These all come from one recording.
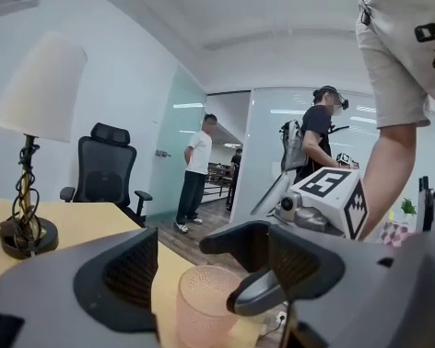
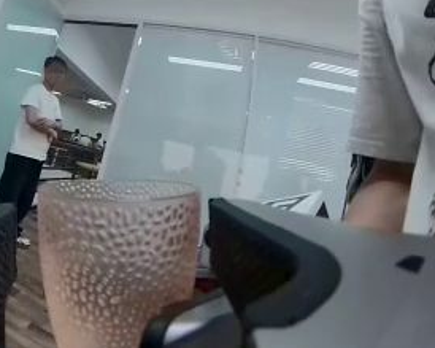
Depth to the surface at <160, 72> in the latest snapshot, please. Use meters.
1.91
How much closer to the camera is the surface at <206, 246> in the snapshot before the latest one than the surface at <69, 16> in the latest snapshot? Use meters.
1.55
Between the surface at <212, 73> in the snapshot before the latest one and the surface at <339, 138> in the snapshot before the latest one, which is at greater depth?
surface at <212, 73> in the snapshot before the latest one
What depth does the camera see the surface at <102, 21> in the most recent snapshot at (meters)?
1.78
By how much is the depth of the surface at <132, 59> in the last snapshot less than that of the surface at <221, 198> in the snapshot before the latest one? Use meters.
2.40
